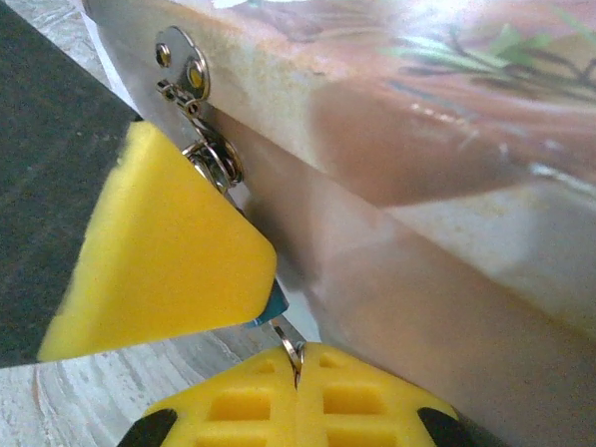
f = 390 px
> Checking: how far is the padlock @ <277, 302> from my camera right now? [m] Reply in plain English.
Somewhere near 0.087 metres.
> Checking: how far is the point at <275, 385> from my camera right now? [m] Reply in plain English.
Somewhere near 0.072 metres.
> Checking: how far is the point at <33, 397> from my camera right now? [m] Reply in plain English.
Somewhere near 0.175 metres.
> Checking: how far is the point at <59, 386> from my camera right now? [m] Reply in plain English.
Somewhere near 0.176 metres.
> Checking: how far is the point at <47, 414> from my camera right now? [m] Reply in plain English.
Somewhere near 0.169 metres.
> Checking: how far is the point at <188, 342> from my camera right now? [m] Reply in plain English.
Somewhere near 0.175 metres.
